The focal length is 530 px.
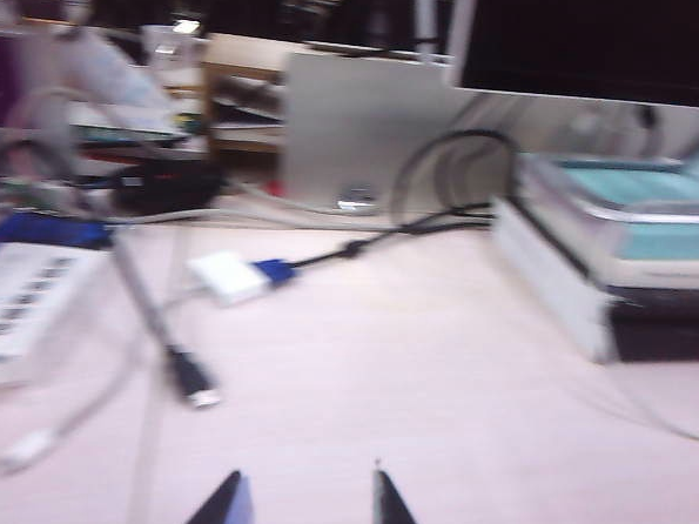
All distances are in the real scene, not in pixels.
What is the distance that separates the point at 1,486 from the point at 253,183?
16.50 inches

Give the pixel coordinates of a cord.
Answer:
[192, 380]

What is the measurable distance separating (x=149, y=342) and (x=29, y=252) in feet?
0.452

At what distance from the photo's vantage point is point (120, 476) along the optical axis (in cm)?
28.7

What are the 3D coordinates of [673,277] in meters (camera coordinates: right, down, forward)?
(0.262, 0.013, 0.428)

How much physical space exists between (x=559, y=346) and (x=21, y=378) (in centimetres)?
38.4

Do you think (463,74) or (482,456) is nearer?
(482,456)

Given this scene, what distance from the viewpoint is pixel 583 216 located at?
436 mm

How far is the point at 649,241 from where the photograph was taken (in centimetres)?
41.2

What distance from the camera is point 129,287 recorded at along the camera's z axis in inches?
17.24

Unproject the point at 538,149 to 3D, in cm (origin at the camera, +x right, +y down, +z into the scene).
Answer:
(20.8, -12.4, 58.6)

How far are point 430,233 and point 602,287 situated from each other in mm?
206

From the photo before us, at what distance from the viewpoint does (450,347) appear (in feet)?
1.352

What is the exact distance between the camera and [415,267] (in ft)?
1.690

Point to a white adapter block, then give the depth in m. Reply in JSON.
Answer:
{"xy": [228, 276], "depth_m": 0.441}

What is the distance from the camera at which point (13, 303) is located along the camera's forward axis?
37.3 cm

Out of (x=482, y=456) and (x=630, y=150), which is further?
(x=630, y=150)

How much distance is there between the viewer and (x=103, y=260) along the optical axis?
0.441 meters

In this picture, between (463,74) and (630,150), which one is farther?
(630,150)
